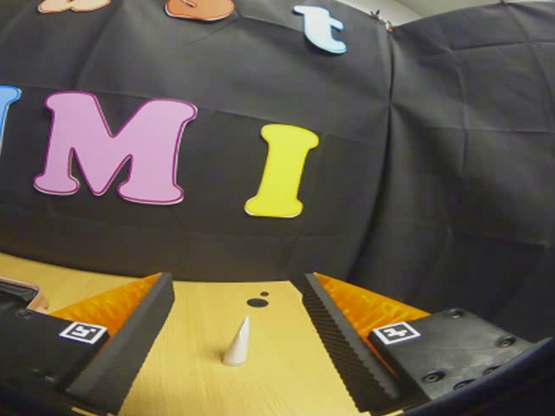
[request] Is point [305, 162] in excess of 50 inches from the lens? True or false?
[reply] false
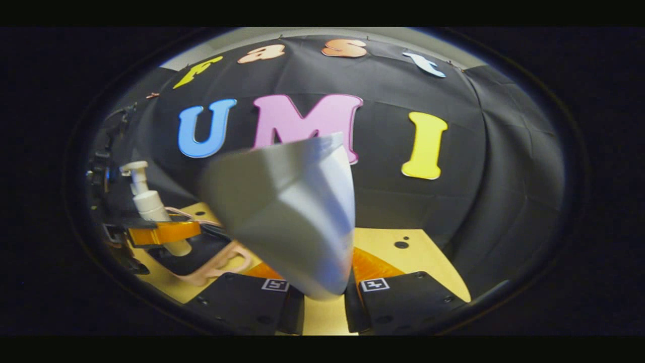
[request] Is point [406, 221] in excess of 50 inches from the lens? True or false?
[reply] false
